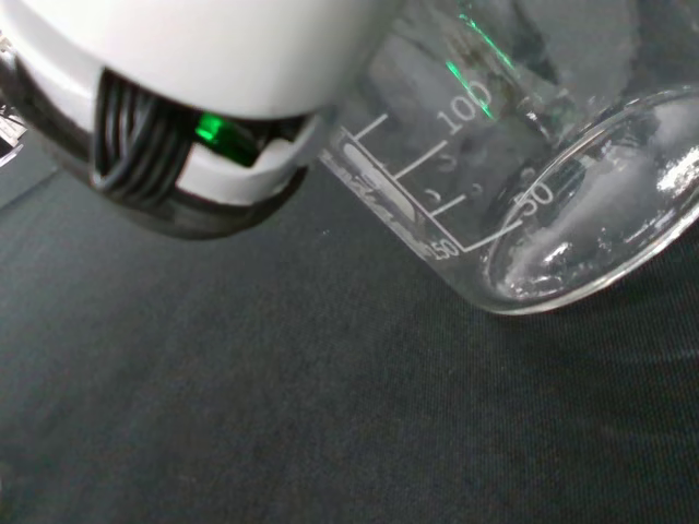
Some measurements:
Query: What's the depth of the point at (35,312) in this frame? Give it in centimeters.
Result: 32 cm.
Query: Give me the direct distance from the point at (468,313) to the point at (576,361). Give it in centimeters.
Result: 3 cm.
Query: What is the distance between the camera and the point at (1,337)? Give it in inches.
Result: 13 in.
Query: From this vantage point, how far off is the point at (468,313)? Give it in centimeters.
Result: 15 cm.
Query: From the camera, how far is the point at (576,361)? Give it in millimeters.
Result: 122 mm.
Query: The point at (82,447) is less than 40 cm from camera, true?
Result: Yes.
